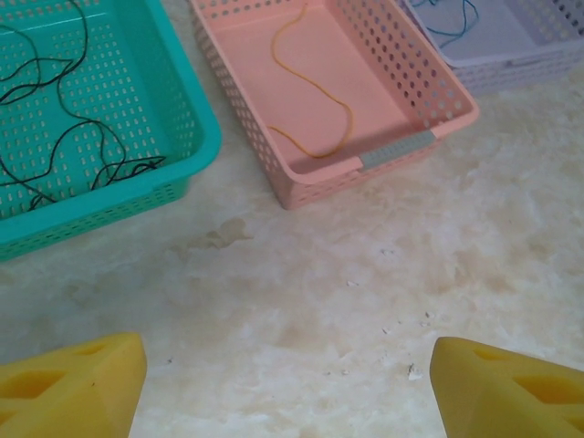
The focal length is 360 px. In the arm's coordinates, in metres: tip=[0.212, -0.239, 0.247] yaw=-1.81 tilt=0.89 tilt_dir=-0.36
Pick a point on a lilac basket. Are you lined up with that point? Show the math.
Lilac basket: at (494, 64)
Where the gripper would land, going straight down: (246, 374)
Offset right in the image: about 0.245 m
Offset up in the image: about 0.310 m
Image right, in the arm's axes = (cos(yaw), sin(yaw)) = (cos(-1.81), sin(-1.81)) = (-0.237, -0.972)
Image up, in the arm's axes = (-sin(yaw), cos(yaw)) = (0.972, -0.237)
Move = offset right * image right + offset up * image up = 0.245 * (-0.237, -0.972) + 0.310 * (0.972, -0.237) = (0.243, -0.312) m
Target = tip + move = (0.212, -0.239) + (0.243, -0.312) = (0.455, -0.551) m
Distance to move = sqrt(0.243^2 + (-0.312)^2) = 0.395 m
Lined up (within 0.02 m)? 0.395 >= 0.02, so no
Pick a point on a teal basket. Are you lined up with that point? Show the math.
Teal basket: at (134, 84)
Where the gripper would land, going straight down: (246, 374)
Offset right in the image: about -0.145 m
Offset up in the image: about 0.301 m
Image right, in the arm's axes = (cos(yaw), sin(yaw)) = (cos(-1.81), sin(-1.81)) = (-0.237, -0.972)
Image up, in the arm's axes = (-sin(yaw), cos(yaw)) = (0.972, -0.237)
Move = offset right * image right + offset up * image up = -0.145 * (-0.237, -0.972) + 0.301 * (0.972, -0.237) = (0.327, 0.070) m
Target = tip + move = (0.212, -0.239) + (0.327, 0.070) = (0.539, -0.169) m
Distance to move = sqrt(0.327^2 + 0.070^2) = 0.334 m
Lined up (within 0.02 m)? 0.334 >= 0.02, so no
